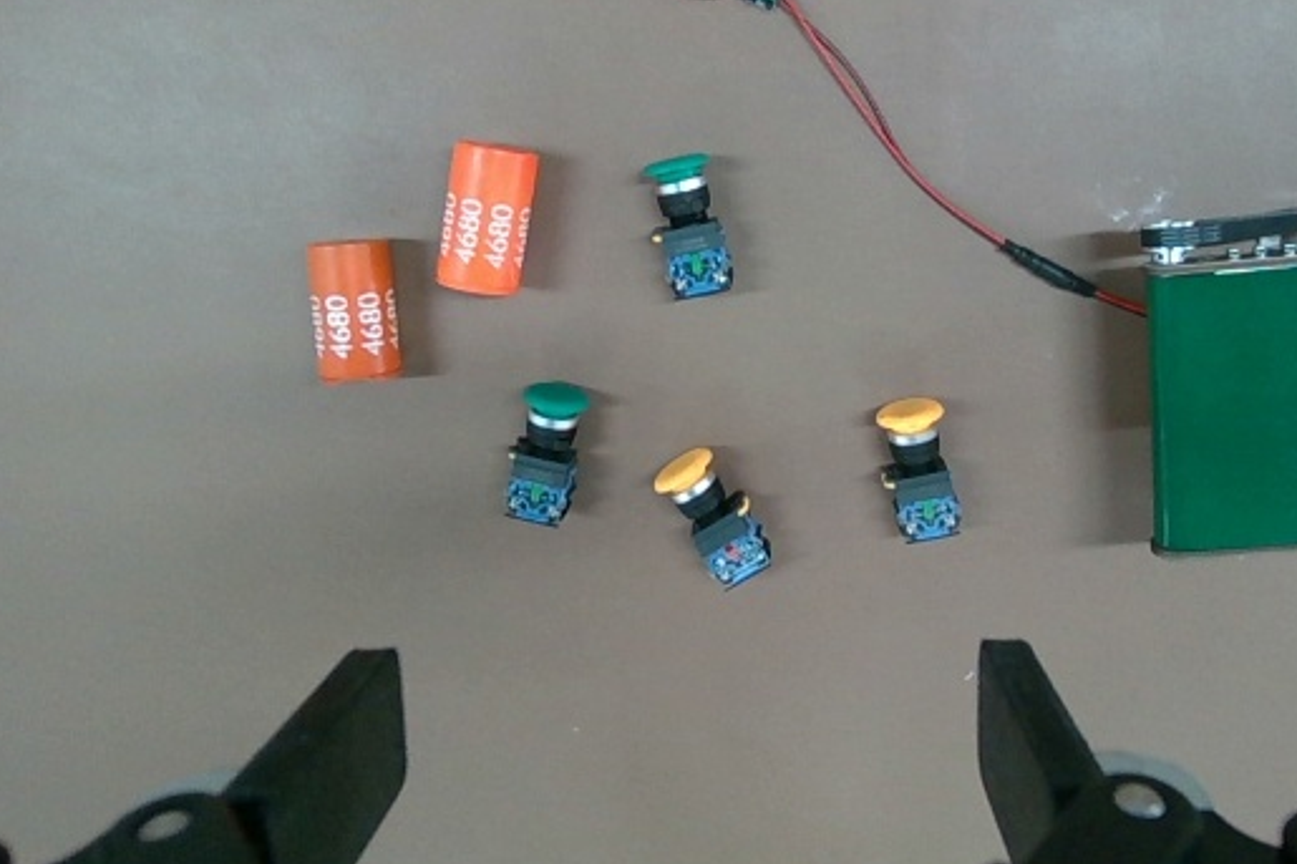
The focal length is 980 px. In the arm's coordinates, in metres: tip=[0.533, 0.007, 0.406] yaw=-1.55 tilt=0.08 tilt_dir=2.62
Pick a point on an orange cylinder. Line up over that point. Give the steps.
Orange cylinder: at (489, 180)
Spot straight below the gripper: (770, 295)
Gap right in the image ≈ -0.150 m
Gap up in the image ≈ 0.071 m
Image right, in the arm's axes = (cos(yaw), sin(yaw)) = (cos(-1.55), sin(-1.55)) = (0.021, -1.000)
Image up, in the arm's axes = (-sin(yaw), cos(yaw)) = (1.000, 0.021)
Move = gap right × image right + gap up × image up = -0.150 × (0.021, -1.000) + 0.071 × (1.000, 0.021) = (0.068, 0.151) m
New position = tip + move = (0.533, 0.007) + (0.068, 0.151) = (0.601, 0.158) m
Length of the move = √(0.068² + 0.151²) = 0.166 m
Lined up to begin with (within 0.02 m)? 0.166 ≥ 0.02, so no
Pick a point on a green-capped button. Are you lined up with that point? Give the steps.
Green-capped button: at (562, 401)
Spot straight below the gripper: (770, 295)
Gap right in the image ≈ -0.119 m
Gap up in the image ≈ -0.057 m
Image right, in the arm's axes = (cos(yaw), sin(yaw)) = (cos(-1.55), sin(-1.55)) = (0.021, -1.000)
Image up, in the arm's axes = (-sin(yaw), cos(yaw)) = (1.000, 0.021)
Move = gap right × image right + gap up × image up = -0.119 × (0.021, -1.000) + (-0.057) × (1.000, 0.021) = (-0.059, 0.118) m
New position = tip + move = (0.533, 0.007) + (-0.059, 0.118) = (0.474, 0.125) m
Length of the move = √((-0.059)² + 0.118²) = 0.132 m
Lined up (within 0.02 m)? 0.132 ≥ 0.02, so no
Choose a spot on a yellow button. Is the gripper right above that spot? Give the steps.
Yellow button: at (915, 414)
Spot straight below the gripper: (770, 295)
Gap right in the image ≈ 0.084 m
Gap up in the image ≈ -0.067 m
Image right, in the arm's axes = (cos(yaw), sin(yaw)) = (cos(-1.55), sin(-1.55)) = (0.021, -1.000)
Image up, in the arm's axes = (-sin(yaw), cos(yaw)) = (1.000, 0.021)
Move = gap right × image right + gap up × image up = 0.084 × (0.021, -1.000) + (-0.067) × (1.000, 0.021) = (-0.065, -0.085) m
New position = tip + move = (0.533, 0.007) + (-0.065, -0.085) = (0.468, -0.078) m
Length of the move = √((-0.065)² + (-0.085)²) = 0.107 m
Lined up (within 0.02 m)? 0.107 ≥ 0.02, so no
